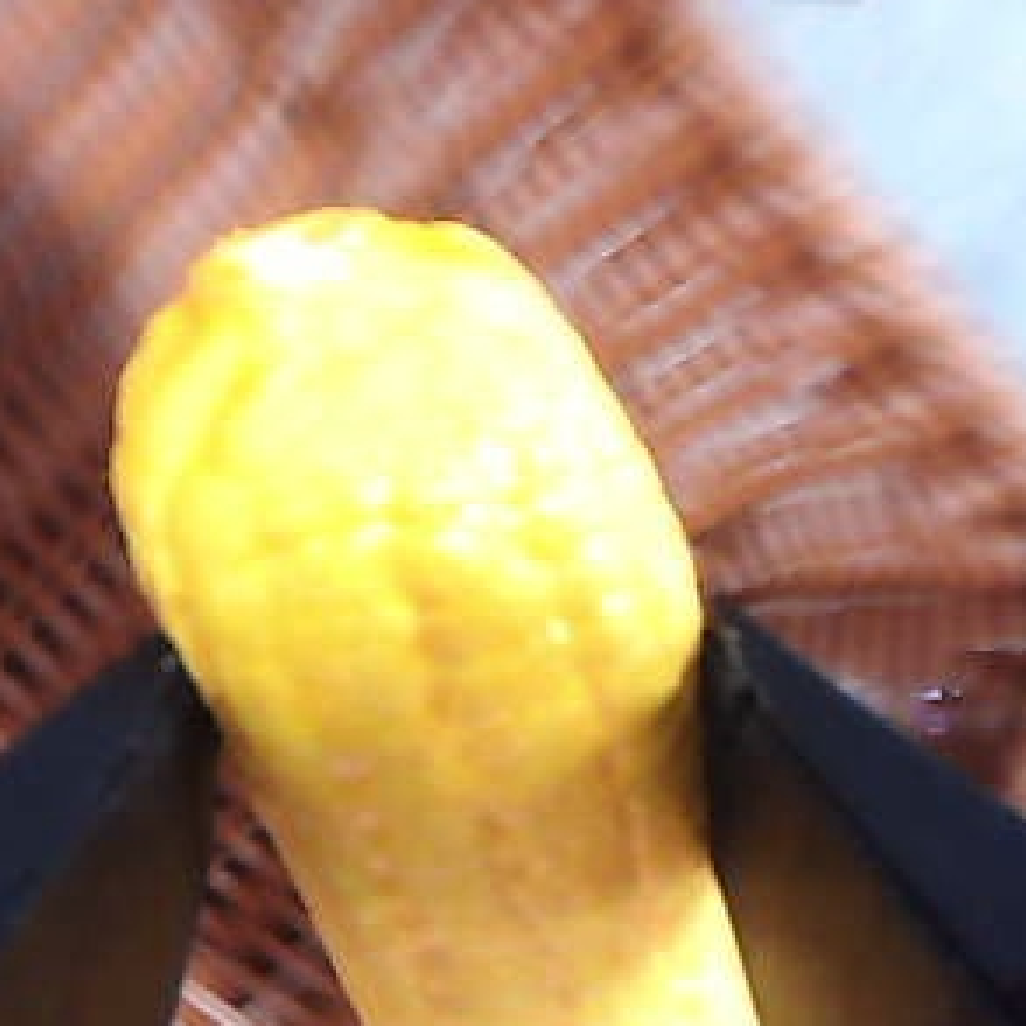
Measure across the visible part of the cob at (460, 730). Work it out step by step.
Physical size ≈ 4.0 cm
Opposite edges: (268, 827), (700, 611)
Size in pixels = √((700 - 268)² + (827 - 611)²) = 483 px
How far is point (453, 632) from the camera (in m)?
0.118
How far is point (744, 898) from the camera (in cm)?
12.9
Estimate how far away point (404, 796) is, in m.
0.126
